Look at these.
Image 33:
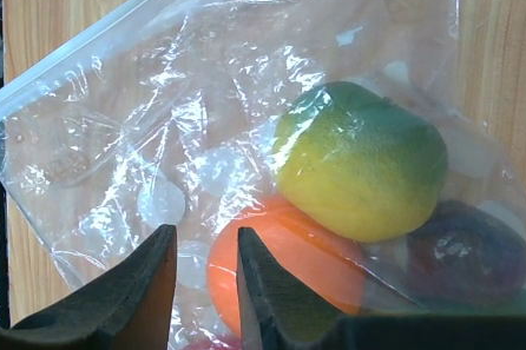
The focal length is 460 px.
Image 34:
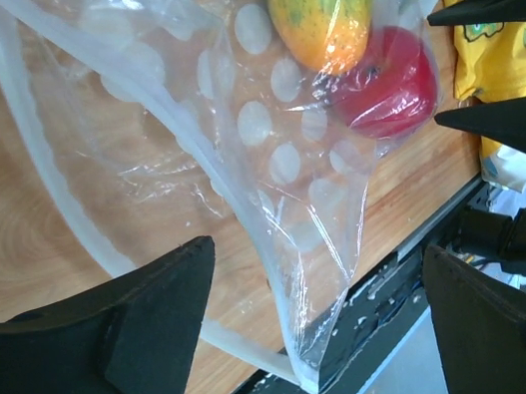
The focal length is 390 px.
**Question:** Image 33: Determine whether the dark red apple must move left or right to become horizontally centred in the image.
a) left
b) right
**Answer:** a

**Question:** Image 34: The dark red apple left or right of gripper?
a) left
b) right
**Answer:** b

